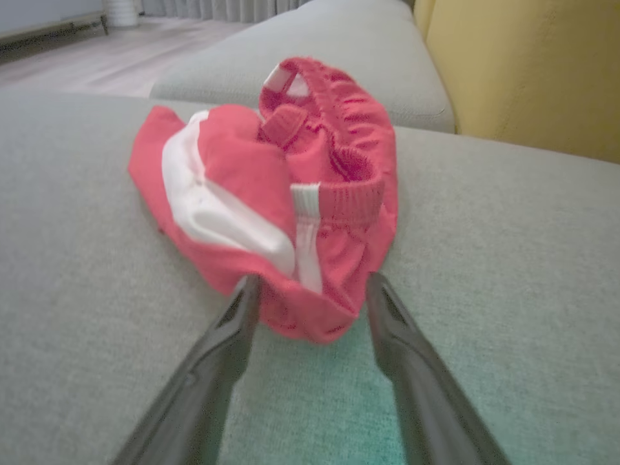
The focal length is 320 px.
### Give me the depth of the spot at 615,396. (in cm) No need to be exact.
13 centimeters

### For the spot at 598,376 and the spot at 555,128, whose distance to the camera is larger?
the spot at 555,128

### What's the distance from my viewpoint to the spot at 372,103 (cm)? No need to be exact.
22 centimeters

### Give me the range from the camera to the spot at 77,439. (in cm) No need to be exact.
11 centimeters

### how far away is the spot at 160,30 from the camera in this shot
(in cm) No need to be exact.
289 centimeters

